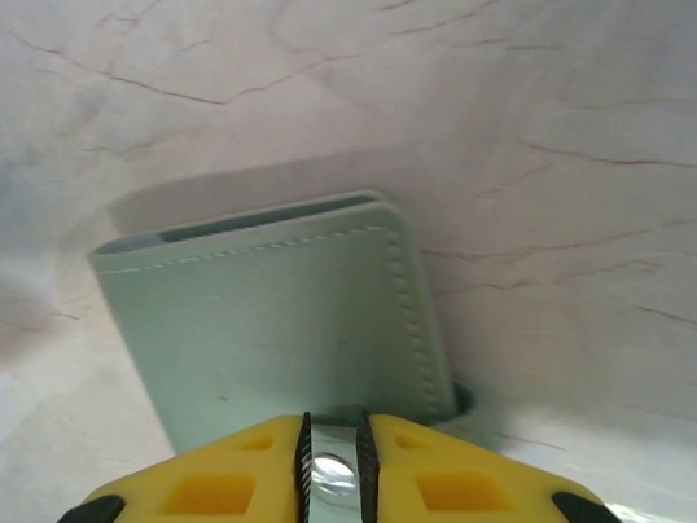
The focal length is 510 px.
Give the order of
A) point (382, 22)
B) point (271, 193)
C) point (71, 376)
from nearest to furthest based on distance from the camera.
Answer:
1. point (382, 22)
2. point (271, 193)
3. point (71, 376)

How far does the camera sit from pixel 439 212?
92 millimetres

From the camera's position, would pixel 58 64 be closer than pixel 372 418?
No

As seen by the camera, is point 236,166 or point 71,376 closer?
point 236,166

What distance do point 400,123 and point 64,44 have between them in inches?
3.15

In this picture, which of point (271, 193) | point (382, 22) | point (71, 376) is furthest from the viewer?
point (71, 376)

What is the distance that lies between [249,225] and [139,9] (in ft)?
0.160

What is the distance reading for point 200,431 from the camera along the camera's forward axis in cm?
11.5

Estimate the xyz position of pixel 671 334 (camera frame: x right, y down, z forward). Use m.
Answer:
(0.053, 0.012, 0.086)

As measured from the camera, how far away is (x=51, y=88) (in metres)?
0.116

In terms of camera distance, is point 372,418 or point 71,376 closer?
point 372,418

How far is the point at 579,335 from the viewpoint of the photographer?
92 mm

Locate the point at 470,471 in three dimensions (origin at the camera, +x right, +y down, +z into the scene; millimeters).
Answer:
(17, 29, 71)

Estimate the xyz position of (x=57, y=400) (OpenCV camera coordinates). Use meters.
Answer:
(-0.100, 0.048, 0.171)

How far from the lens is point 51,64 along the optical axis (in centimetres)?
11.3

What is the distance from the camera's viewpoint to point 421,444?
0.257ft

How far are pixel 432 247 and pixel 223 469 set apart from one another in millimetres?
52

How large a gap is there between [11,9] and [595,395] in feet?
0.489

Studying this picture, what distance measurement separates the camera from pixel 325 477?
105mm

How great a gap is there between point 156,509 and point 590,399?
0.076 meters

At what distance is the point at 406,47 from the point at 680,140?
43 mm

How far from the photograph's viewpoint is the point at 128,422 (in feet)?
0.521

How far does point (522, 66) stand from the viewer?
0.078 meters
